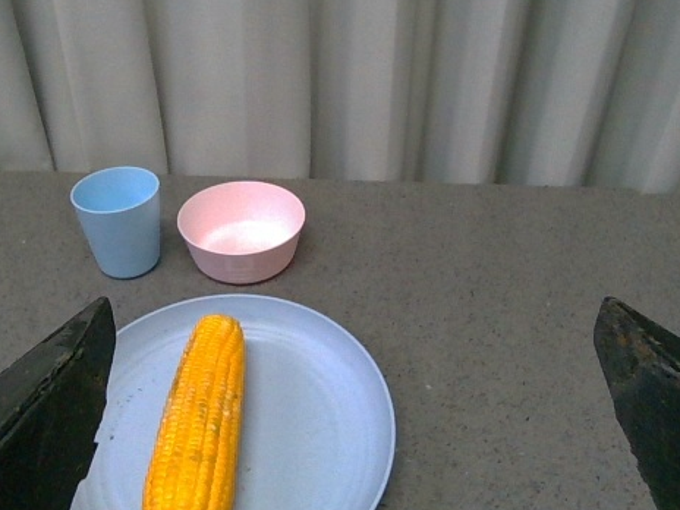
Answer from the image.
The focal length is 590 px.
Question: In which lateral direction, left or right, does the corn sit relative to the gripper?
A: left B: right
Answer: A

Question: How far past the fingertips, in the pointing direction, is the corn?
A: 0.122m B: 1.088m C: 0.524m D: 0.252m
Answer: A

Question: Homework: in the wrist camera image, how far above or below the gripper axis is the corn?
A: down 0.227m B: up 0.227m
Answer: A

